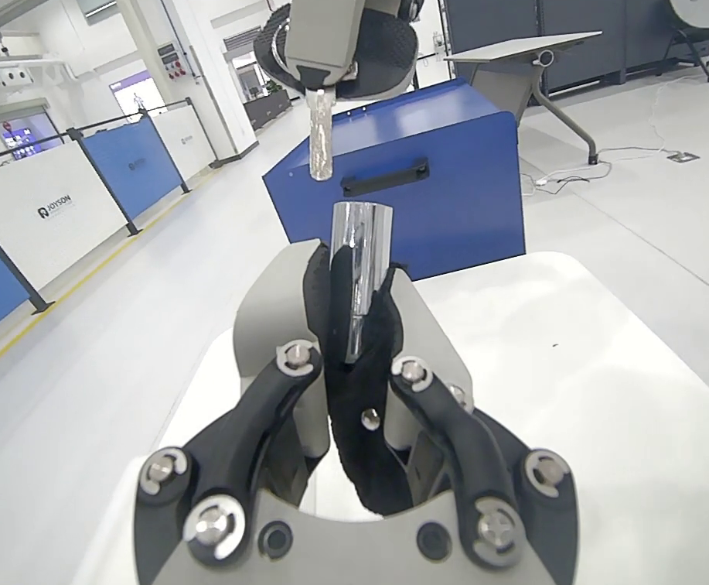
In terms of distance from the camera, does the point at (558,248) exceed the point at (493,253)? Answer: yes
Please tell me the depth of the point at (111,521) as seen from the camera. (Unit: cm) Roughly is fine. Write numbers in words. Answer: thirty-five centimetres
The point at (695,299) — depth, in cm? Roughly is fine. Write numbers in words. Answer: one hundred sixteen centimetres
How far into the scene is the point at (88,83), counting from the camera, in cm? Roughly is fine. Write numbers in words. Answer: five hundred ninety-five centimetres
If I'm looking through this camera, how far away is the point at (329,192), in cm? Roughly is fine. Write numbers in words. Answer: sixty-two centimetres
The point at (52,421) closer than 130 centimetres to the lens? Answer: no
Measure the point at (493,253) to the point at (329,192), straight line. (Unit: cm) Roughly is fine. Write numbers in words. Answer: thirty centimetres
